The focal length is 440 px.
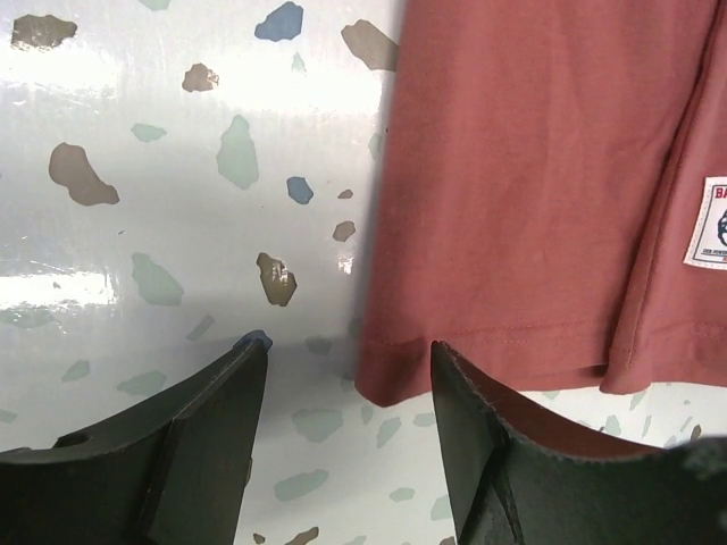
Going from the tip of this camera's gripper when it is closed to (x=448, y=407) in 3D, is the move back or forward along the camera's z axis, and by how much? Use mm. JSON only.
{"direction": "back", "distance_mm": 33}

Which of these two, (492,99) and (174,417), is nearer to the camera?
(174,417)

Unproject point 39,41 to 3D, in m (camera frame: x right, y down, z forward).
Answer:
(-0.084, -0.060, 0.111)

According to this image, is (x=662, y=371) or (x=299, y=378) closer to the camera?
(x=299, y=378)

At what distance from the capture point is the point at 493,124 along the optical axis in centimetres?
16.2

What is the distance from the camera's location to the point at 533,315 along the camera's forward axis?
188mm

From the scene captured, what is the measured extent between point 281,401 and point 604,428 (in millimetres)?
171

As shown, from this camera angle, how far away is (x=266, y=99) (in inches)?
5.26

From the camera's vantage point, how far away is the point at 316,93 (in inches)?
5.45

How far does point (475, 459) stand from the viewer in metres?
0.087

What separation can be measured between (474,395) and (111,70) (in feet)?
0.410

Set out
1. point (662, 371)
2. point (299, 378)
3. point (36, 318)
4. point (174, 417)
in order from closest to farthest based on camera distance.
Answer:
1. point (174, 417)
2. point (36, 318)
3. point (299, 378)
4. point (662, 371)

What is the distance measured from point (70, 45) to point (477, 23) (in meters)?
0.124

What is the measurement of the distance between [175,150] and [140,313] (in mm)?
51

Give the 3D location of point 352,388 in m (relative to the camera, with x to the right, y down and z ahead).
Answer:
(-0.007, 0.043, 0.168)

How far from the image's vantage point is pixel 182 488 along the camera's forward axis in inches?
3.16

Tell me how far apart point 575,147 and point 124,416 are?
0.585ft

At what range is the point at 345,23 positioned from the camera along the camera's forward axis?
0.136 m

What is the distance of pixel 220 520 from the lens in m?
0.102

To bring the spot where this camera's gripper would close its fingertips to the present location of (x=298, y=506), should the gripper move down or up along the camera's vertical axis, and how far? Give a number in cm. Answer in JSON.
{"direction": "down", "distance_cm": 6.6}

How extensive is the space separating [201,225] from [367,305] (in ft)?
0.201

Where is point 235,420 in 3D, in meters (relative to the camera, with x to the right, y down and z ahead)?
(-0.034, 0.037, 0.112)

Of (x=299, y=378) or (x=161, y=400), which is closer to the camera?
(x=161, y=400)

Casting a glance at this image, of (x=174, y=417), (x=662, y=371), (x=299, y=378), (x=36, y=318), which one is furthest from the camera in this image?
(x=662, y=371)

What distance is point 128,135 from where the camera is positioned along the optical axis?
0.404ft

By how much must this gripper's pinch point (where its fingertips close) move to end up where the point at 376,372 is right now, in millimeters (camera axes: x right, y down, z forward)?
(10, 10, 10)

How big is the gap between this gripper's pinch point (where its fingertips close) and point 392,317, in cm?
2.0
